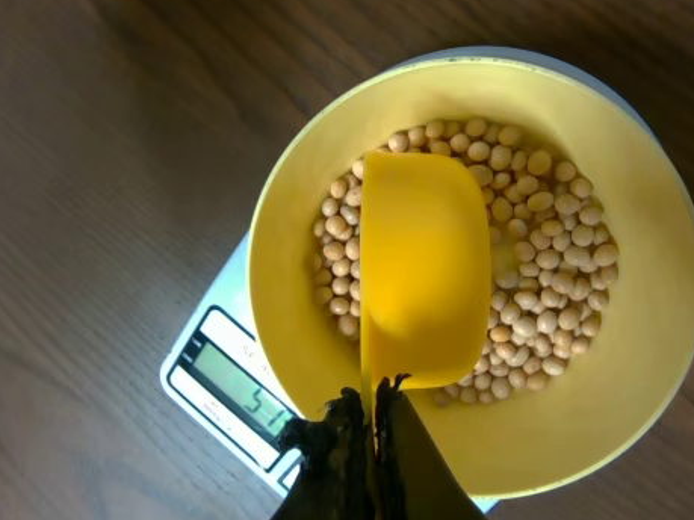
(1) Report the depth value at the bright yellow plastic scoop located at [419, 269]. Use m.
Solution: Approx. 0.115 metres
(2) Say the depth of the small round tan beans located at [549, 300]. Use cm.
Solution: Approx. 15.6 centimetres
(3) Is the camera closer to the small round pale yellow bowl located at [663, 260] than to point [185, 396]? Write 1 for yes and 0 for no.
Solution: 1
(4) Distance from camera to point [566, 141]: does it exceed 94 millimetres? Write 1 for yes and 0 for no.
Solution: 1
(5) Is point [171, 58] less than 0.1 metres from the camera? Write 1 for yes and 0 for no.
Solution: 0
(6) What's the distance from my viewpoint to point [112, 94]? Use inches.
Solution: Approx. 9.5 inches
